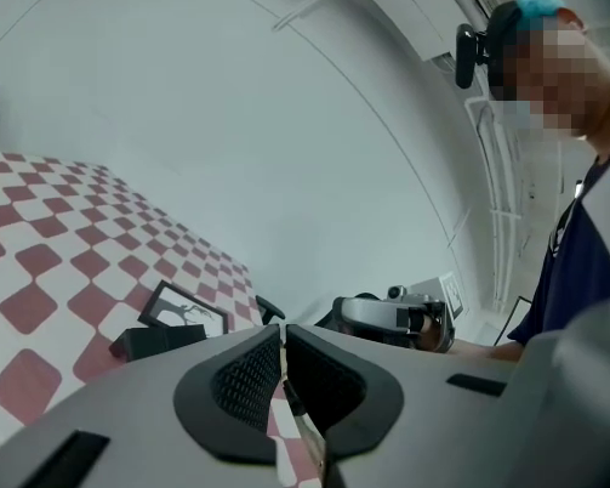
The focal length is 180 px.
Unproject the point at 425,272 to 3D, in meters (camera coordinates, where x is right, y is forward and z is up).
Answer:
(1.201, 1.693, -0.292)

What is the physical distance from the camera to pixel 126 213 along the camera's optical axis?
473mm

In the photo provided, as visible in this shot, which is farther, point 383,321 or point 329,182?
point 329,182

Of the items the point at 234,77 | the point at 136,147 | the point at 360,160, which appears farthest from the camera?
the point at 360,160

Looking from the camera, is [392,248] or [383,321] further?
[392,248]

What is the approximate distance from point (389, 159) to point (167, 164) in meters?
1.408

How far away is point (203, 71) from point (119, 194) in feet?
2.547

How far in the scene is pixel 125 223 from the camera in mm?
424

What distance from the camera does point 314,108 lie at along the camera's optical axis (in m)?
0.922

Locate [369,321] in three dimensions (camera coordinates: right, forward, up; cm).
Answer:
(6.4, 17.2, -7.6)

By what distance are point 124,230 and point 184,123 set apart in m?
0.651

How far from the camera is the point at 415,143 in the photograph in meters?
1.267

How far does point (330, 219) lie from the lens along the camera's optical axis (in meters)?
1.138

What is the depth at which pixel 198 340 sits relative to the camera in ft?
0.722

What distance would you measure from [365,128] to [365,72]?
1.457 feet

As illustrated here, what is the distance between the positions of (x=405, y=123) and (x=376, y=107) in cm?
31.0

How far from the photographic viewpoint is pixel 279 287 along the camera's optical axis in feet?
3.689

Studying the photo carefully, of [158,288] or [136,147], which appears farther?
[136,147]

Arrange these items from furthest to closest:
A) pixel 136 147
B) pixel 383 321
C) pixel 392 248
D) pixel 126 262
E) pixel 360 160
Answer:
pixel 392 248 > pixel 360 160 > pixel 136 147 > pixel 126 262 > pixel 383 321

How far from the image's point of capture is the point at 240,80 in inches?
28.87

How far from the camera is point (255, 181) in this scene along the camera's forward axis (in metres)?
0.913

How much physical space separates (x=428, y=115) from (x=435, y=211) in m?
0.866

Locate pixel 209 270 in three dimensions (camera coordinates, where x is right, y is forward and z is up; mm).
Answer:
(-364, 641, -104)
